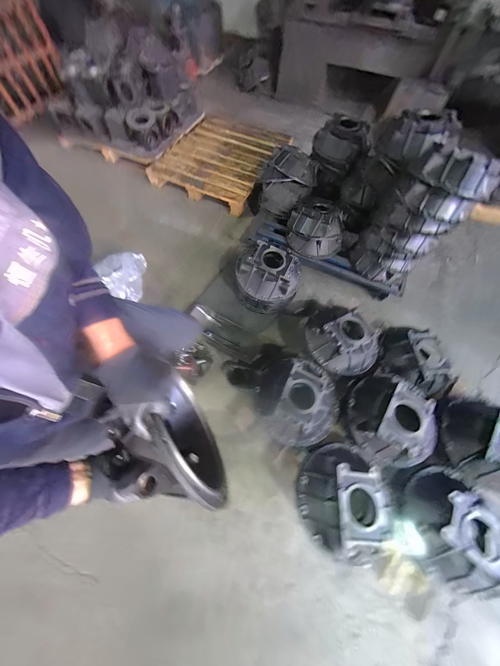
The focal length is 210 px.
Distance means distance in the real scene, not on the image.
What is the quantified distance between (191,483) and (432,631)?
4.402 feet

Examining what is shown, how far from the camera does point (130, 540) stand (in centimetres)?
89.6

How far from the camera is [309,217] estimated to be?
1371 mm

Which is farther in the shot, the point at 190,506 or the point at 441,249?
the point at 441,249

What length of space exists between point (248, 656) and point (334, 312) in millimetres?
1438

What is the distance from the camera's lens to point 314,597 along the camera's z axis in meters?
0.856

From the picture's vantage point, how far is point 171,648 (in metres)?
0.774

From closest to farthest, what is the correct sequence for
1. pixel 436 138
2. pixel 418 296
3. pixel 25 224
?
pixel 25 224
pixel 436 138
pixel 418 296

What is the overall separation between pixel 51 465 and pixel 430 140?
5.461 feet

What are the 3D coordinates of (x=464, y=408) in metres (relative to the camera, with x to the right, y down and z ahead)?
(0.956, 0.334, 0.937)

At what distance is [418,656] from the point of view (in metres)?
0.800

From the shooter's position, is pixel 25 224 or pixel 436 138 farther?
pixel 436 138

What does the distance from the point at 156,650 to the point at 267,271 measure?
1.602 m

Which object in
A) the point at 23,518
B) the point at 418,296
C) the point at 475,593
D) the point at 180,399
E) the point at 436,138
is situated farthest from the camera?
the point at 418,296

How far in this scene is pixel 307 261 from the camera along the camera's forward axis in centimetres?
148.1

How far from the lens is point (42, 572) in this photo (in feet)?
2.786

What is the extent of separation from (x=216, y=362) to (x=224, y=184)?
5.137 ft

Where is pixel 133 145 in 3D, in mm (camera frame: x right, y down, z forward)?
(-1068, -1711, 1919)

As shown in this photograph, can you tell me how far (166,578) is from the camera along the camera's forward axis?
2.793ft

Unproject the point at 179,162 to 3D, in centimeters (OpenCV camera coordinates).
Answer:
(-67.5, -162.6, 200.1)

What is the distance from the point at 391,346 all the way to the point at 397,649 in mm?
1194

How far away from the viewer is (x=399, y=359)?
1102mm

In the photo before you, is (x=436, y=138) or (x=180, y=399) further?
(x=436, y=138)
